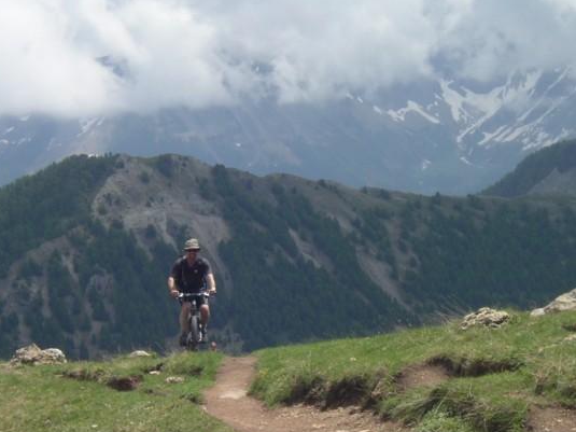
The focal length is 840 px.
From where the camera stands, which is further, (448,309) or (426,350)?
(448,309)

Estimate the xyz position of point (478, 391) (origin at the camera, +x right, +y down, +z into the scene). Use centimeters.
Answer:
(326, 301, 1448)

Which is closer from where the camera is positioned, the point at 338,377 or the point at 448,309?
the point at 338,377

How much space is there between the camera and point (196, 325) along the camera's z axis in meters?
27.5

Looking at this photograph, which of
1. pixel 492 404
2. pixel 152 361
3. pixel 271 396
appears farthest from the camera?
pixel 152 361

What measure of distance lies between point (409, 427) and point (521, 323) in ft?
22.6

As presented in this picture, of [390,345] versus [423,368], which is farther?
[390,345]

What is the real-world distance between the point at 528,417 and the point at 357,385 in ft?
17.3

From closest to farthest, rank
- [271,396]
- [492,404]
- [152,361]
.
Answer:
1. [492,404]
2. [271,396]
3. [152,361]

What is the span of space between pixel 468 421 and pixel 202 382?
1037 cm

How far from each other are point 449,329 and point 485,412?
812 centimetres

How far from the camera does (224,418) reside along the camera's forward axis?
18.0 meters

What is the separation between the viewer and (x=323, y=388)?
1877 centimetres

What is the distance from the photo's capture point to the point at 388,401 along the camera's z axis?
16126 mm

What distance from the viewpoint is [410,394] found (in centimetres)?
1573

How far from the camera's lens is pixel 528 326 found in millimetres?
19818

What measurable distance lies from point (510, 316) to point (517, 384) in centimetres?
722

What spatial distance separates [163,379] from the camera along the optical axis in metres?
23.9

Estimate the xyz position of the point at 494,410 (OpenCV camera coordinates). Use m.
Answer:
(3.30, 3.12, 13.50)

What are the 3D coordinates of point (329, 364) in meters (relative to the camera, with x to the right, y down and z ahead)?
(1.00, 3.55, 20.03)

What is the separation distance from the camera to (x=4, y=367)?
2925 cm

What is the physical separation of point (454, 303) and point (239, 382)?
7.43m

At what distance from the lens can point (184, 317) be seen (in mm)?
27189
